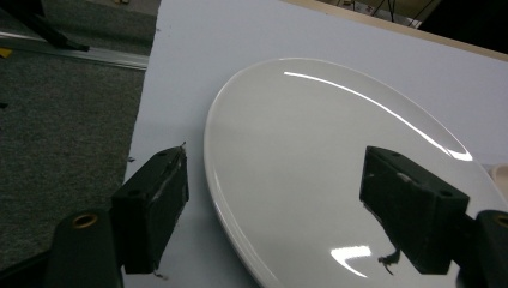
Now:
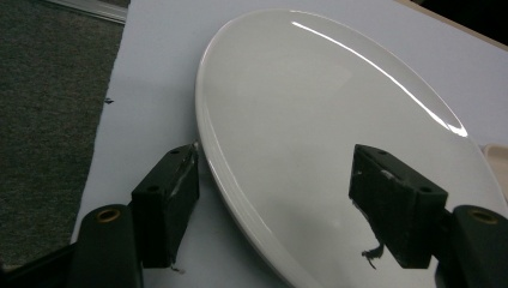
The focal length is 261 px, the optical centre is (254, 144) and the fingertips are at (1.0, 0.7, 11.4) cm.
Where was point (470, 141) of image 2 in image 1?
[475, 164]
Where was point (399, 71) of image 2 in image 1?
[394, 101]
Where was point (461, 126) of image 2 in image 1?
[466, 151]
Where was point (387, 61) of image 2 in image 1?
[381, 93]
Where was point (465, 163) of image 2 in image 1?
[470, 188]
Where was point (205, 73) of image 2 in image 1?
[214, 116]
